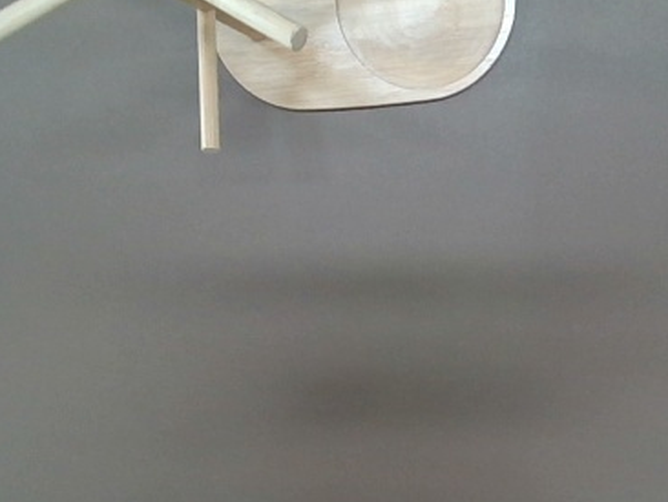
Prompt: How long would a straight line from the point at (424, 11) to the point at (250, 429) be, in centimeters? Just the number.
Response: 35.2

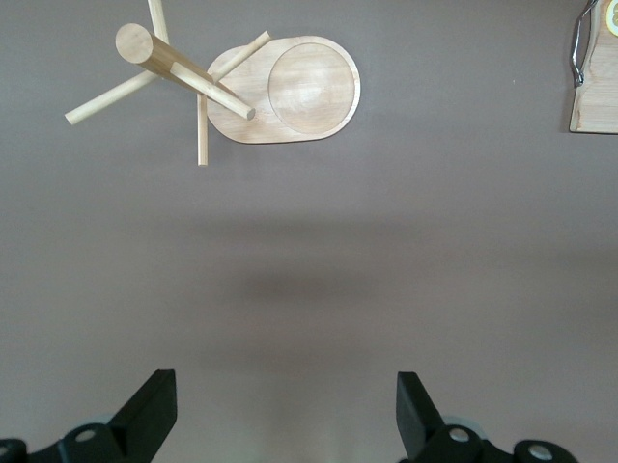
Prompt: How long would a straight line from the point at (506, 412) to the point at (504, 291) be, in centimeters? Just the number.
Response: 22.7

